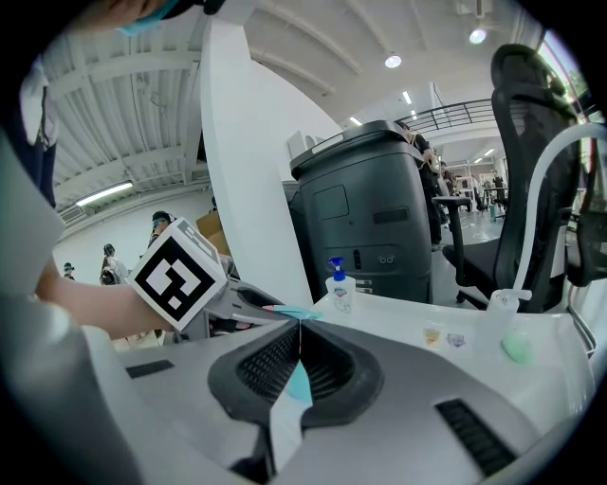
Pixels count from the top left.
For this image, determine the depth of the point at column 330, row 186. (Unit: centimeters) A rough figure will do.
54

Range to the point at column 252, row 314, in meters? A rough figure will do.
0.14

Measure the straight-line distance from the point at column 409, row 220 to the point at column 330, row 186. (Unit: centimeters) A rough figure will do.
31

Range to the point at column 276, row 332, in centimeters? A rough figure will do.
8

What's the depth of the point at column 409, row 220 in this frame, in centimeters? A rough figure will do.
42

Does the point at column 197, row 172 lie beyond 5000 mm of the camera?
no

